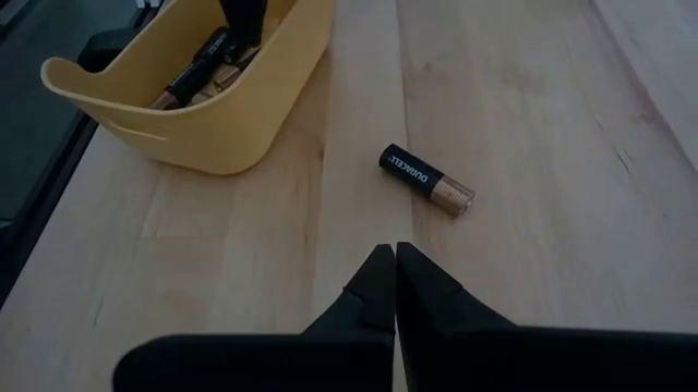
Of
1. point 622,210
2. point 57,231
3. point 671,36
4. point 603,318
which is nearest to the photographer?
point 603,318

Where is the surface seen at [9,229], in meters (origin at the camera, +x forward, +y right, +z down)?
(0.190, -0.185, 0.017)

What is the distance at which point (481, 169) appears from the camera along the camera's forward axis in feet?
0.599

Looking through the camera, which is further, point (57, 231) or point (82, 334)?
point (57, 231)

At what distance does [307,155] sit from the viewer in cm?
19.8

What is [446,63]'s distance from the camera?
0.741 ft

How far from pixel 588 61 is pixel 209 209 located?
239 mm

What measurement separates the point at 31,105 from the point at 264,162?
0.186 metres

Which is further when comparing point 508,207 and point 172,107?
point 172,107

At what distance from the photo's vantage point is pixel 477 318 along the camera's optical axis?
61mm

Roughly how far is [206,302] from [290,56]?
130mm

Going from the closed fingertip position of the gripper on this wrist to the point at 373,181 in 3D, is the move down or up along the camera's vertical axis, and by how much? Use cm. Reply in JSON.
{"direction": "up", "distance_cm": 2.7}

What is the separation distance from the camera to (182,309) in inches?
6.25

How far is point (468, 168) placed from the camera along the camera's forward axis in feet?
0.601

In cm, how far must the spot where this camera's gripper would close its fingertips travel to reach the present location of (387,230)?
6.1

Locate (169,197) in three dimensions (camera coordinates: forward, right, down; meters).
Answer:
(0.192, -0.099, 0.000)

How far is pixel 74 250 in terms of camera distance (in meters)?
0.180

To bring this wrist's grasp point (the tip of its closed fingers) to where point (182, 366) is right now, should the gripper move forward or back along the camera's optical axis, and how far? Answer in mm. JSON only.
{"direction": "back", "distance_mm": 73}

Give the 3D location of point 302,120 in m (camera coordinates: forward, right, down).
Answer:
(0.211, -0.029, -0.046)

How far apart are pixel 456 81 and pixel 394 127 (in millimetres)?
53

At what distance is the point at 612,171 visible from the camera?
0.175 m

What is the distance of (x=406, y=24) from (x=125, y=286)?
0.773 feet

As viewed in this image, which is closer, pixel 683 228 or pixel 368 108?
pixel 683 228

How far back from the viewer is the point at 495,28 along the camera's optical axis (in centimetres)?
23.9

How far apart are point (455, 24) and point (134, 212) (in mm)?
235

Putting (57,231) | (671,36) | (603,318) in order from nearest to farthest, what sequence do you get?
(603,318) < (57,231) < (671,36)

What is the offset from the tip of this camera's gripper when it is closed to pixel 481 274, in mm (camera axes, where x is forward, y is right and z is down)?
(45, 46, 15)
